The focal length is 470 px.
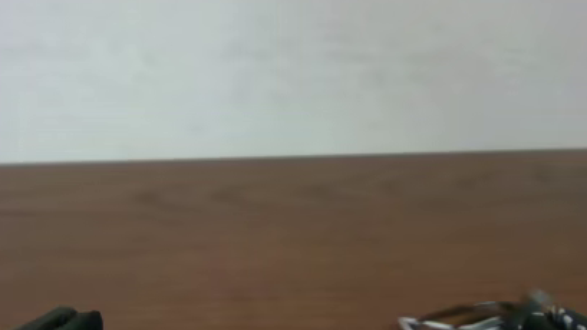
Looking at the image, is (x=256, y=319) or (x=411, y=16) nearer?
(x=256, y=319)

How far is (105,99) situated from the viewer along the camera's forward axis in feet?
1.897

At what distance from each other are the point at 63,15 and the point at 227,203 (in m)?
0.280

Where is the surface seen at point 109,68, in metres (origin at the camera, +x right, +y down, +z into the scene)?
(-0.218, -0.115, 0.565)

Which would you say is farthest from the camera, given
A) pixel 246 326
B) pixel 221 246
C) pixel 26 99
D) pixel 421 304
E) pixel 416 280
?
pixel 26 99

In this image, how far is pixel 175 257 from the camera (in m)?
0.431

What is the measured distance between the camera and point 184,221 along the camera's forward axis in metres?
0.486

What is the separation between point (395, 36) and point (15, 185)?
49.4 cm

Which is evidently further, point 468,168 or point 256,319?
point 468,168

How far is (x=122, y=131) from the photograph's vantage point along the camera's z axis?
597 millimetres

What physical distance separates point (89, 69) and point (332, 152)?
0.328 m

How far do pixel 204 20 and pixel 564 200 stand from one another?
503 mm

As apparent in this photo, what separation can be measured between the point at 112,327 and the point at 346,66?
42.1 centimetres

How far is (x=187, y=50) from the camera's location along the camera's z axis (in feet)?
1.882

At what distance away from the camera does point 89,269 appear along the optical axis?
0.410 metres

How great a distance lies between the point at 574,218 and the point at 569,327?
53.6 centimetres

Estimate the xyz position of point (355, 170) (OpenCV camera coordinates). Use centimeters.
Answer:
(8.3, 0.7, 62.4)

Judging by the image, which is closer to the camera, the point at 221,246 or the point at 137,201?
the point at 221,246

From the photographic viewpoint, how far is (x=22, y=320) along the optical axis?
351mm

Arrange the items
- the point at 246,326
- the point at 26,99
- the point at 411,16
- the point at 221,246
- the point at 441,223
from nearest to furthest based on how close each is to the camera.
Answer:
the point at 246,326 < the point at 221,246 < the point at 441,223 < the point at 26,99 < the point at 411,16

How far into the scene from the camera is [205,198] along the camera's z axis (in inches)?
20.96

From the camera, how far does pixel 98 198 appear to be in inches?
20.43

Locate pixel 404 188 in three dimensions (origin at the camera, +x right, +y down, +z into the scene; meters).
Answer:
(0.140, 0.030, 0.583)
